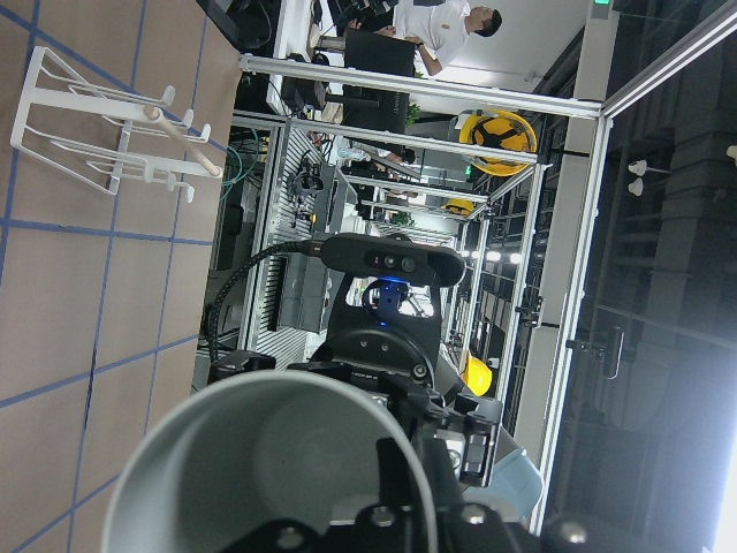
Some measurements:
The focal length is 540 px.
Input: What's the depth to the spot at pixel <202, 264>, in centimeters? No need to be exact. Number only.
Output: 133
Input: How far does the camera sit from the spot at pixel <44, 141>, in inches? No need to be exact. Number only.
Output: 28
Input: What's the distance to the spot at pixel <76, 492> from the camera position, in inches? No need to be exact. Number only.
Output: 36
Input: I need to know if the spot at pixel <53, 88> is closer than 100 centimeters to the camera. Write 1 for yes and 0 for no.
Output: 1
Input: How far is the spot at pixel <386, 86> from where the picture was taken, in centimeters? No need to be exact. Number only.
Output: 141
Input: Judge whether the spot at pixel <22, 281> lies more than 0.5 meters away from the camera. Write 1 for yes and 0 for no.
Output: 1
